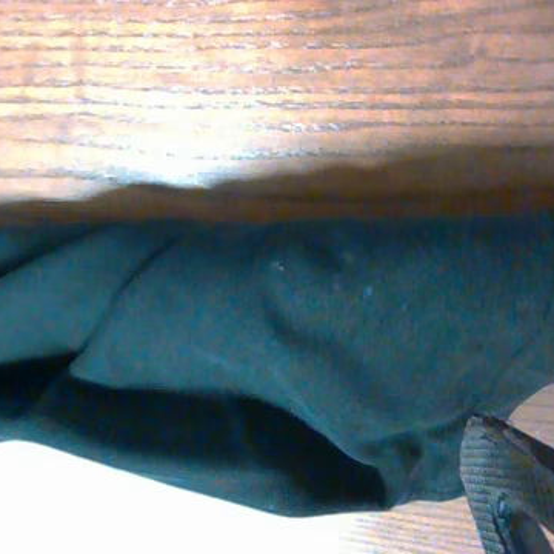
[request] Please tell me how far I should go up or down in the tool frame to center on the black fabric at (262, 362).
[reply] In the tool frame, the vertical correction needed to align with the black fabric at (262, 362) is 3.3 centimetres down.
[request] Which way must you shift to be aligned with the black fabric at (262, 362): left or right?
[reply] Relative to the end effector, the black fabric at (262, 362) falls on the right.
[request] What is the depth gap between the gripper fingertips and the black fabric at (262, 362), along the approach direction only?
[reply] The forward distance from the fingertips along the approach axis to the black fabric at (262, 362) is 8.0 centimetres.
